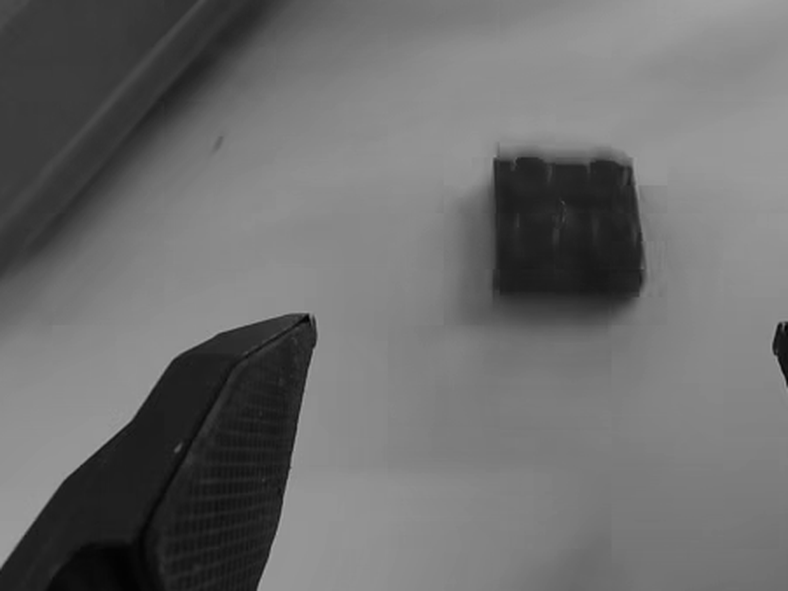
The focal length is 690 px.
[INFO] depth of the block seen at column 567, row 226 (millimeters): 146
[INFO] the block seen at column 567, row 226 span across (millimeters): 32
